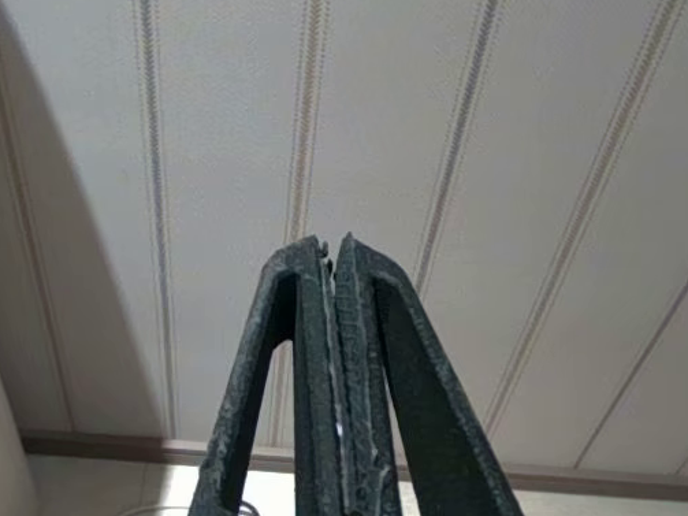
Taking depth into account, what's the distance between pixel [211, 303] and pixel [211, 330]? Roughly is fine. Approx. 5cm.
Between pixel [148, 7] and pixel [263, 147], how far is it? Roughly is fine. Approx. 15cm.
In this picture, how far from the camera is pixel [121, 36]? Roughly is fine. Approx. 65cm.
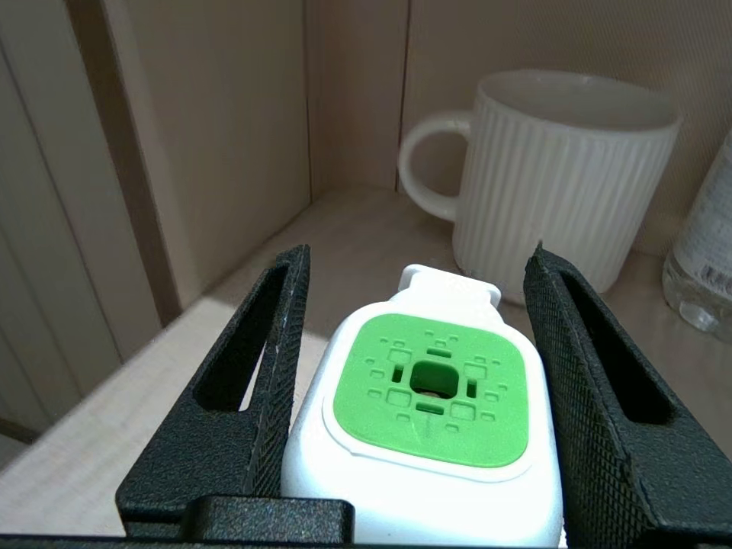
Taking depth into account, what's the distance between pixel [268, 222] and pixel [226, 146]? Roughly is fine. Approx. 6cm.
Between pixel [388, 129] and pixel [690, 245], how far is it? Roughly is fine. Approx. 19cm.
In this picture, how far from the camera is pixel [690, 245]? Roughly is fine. Approx. 23cm.
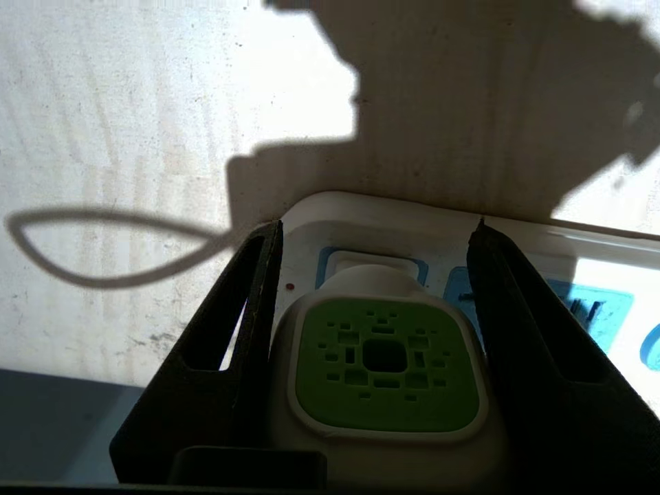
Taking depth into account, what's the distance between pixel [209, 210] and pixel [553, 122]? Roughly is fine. Approx. 12cm.
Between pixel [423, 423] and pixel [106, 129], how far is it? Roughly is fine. Approx. 15cm.
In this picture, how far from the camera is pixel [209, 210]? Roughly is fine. Approx. 17cm.
